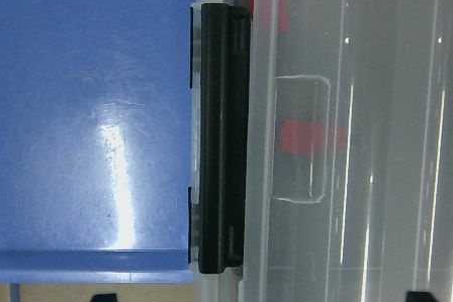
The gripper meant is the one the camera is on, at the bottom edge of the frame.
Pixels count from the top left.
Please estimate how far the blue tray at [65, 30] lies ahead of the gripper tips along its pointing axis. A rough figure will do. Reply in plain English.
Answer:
0.32 metres in the pointing direction.
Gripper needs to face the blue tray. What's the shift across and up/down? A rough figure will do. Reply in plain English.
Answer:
Shift it 0.17 metres to the left and 0.12 metres up.
